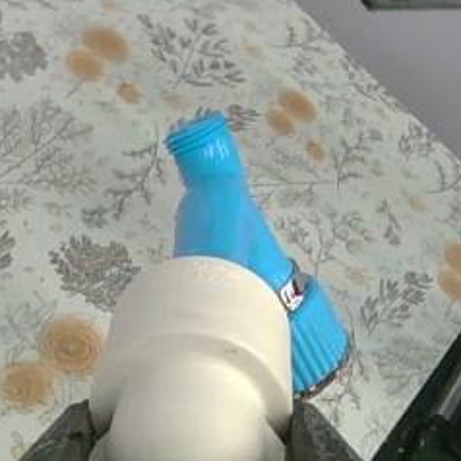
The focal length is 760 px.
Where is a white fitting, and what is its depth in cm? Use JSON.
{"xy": [190, 394], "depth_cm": 12.2}
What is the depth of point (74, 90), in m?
0.557
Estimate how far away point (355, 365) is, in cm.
53.9
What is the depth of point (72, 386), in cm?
42.6
